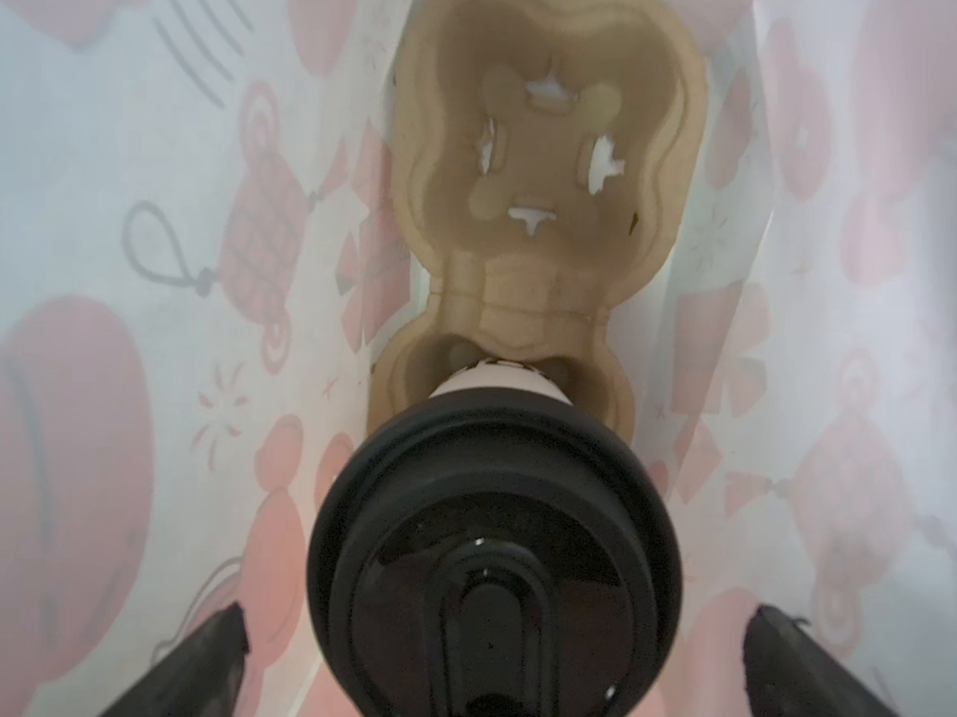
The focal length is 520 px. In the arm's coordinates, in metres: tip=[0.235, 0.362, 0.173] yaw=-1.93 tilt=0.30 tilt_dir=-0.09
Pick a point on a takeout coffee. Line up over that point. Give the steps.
Takeout coffee: pixel (494, 581)
Where the gripper would land: (491, 585)
Offset right in the image: about 0.001 m
Offset up in the image: about 0.001 m
Image right, in the arm's axes = (cos(yaw), sin(yaw)) = (cos(-1.93), sin(-1.93)) = (-0.352, -0.936)
Image up, in the arm's axes = (-sin(yaw), cos(yaw)) = (0.936, -0.352)
Move = offset right * image right + offset up * image up = 0.001 * (-0.352, -0.936) + 0.001 * (0.936, -0.352) = (0.001, -0.001) m
Target = tip + move = (0.235, 0.362) + (0.001, -0.001) = (0.236, 0.361) m
Distance to move = sqrt(0.001^2 + (-0.001)^2) = 0.001 m
Lined up to begin with (within 0.02 m)? 0.001 < 0.02, so yes
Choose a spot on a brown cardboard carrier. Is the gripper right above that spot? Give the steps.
Brown cardboard carrier: pixel (543, 147)
Where the gripper would land: (491, 585)
Offset right in the image: about 0.012 m
Offset up in the image: about 0.099 m
Image right, in the arm's axes = (cos(yaw), sin(yaw)) = (cos(-1.93), sin(-1.93)) = (-0.352, -0.936)
Image up, in the arm's axes = (-sin(yaw), cos(yaw)) = (0.936, -0.352)
Move = offset right * image right + offset up * image up = 0.012 * (-0.352, -0.936) + 0.099 * (0.936, -0.352) = (0.088, -0.046) m
Target = tip + move = (0.235, 0.362) + (0.088, -0.046) = (0.323, 0.316) m
Distance to move = sqrt(0.088^2 + (-0.046)^2) = 0.099 m
Lined up (within 0.02 m)? 0.099 >= 0.02, so no
